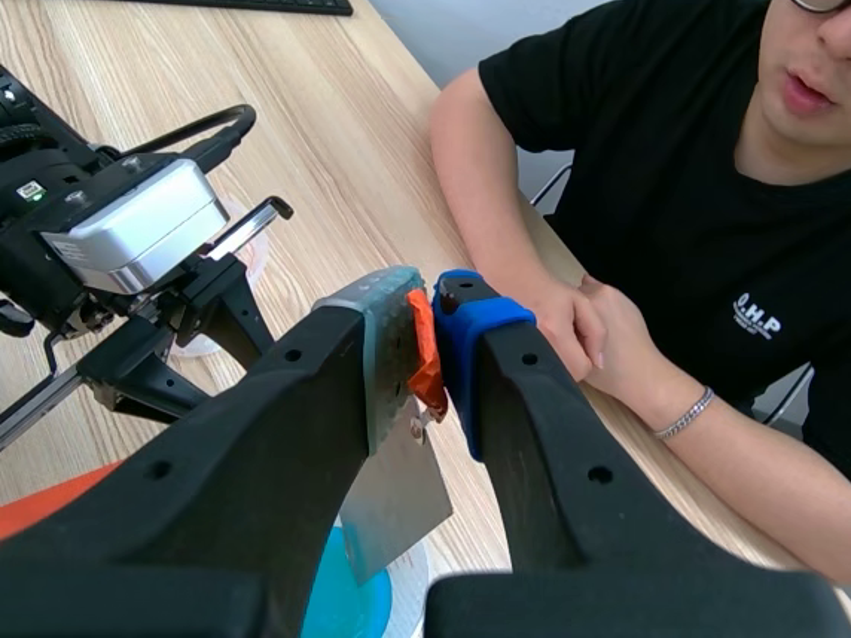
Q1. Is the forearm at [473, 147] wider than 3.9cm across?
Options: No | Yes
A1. Yes

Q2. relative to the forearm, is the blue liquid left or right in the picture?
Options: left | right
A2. left

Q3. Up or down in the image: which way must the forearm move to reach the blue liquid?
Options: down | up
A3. down

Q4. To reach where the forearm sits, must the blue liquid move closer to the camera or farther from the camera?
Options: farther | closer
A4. farther

